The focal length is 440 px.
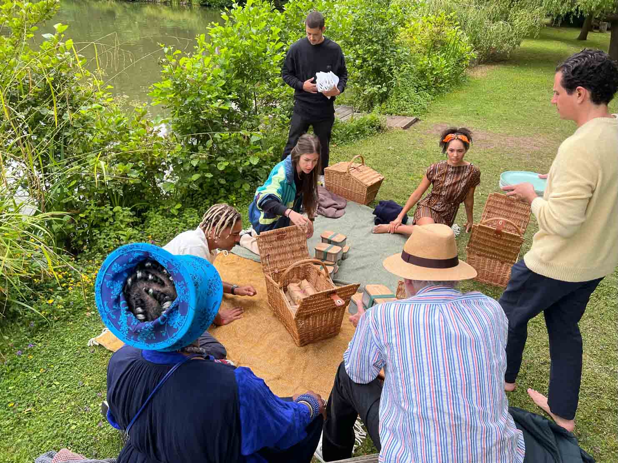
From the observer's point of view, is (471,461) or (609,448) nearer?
(471,461)

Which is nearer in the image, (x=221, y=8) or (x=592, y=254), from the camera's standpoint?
(x=592, y=254)

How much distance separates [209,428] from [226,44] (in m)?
5.11

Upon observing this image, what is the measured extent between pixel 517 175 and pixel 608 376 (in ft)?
7.26

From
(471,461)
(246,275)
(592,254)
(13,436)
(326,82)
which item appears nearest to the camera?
(471,461)

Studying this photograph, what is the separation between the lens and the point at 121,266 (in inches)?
62.3

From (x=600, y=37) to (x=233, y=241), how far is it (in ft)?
75.6

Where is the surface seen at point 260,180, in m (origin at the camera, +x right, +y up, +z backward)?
(-0.63, 0.67, -5.73)

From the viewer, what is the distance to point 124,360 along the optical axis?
1.72 meters

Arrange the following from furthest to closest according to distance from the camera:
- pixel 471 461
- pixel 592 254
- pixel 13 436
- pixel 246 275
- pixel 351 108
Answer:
1. pixel 351 108
2. pixel 246 275
3. pixel 13 436
4. pixel 592 254
5. pixel 471 461

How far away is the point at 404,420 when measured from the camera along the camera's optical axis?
1675 mm

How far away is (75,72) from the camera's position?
15.5 ft

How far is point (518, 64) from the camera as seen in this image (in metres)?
14.3

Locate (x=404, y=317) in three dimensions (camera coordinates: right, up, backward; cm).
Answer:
(36, -33, -167)

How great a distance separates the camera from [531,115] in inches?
372

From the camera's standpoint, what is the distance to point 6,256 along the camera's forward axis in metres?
3.22

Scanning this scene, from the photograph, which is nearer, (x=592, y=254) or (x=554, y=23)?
(x=592, y=254)

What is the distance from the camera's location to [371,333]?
1780 millimetres

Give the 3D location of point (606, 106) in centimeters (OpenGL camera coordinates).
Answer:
(144, 61, -211)

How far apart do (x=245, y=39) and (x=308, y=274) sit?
144 inches

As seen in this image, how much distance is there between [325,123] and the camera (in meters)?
5.59

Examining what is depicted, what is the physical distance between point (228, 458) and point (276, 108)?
18.1 feet

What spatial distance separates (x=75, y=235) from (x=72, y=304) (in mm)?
1111
